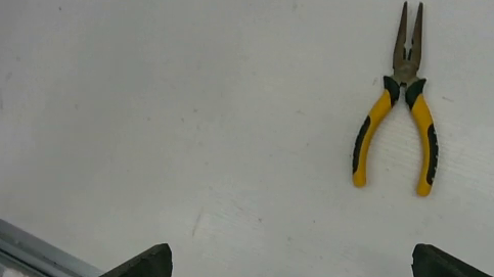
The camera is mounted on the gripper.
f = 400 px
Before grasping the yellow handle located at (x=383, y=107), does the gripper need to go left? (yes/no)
No
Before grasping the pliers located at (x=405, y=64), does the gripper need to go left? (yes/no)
No
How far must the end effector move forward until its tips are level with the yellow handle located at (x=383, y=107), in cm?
19.2 cm more.
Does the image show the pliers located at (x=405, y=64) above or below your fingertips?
In the image, the pliers located at (x=405, y=64) is above the fingertips.
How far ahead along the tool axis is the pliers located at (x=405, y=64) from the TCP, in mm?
It's 217 mm.
